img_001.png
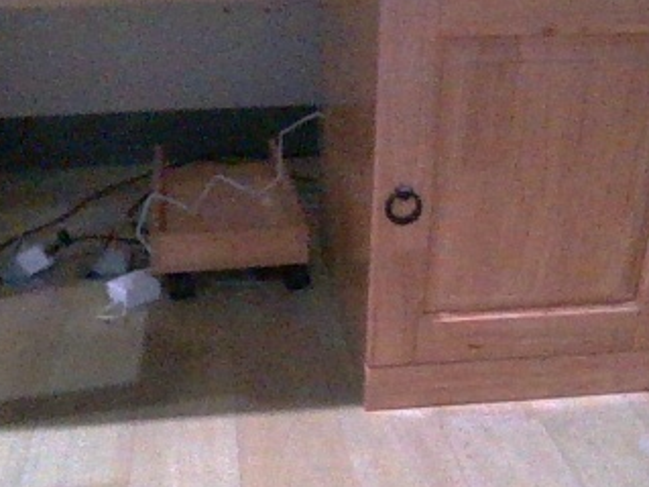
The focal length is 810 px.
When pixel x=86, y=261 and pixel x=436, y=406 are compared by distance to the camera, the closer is pixel x=436, y=406.
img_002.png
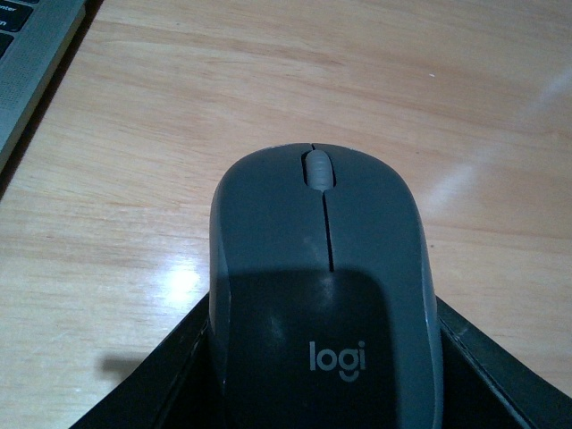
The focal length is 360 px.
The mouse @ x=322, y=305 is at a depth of 7 centimeters.
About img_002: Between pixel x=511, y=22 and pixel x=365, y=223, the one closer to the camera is pixel x=365, y=223.
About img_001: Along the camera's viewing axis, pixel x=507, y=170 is 93 centimeters out.
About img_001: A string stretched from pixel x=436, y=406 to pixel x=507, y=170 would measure 32 centimeters.
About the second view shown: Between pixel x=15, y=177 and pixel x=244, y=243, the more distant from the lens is pixel x=15, y=177.
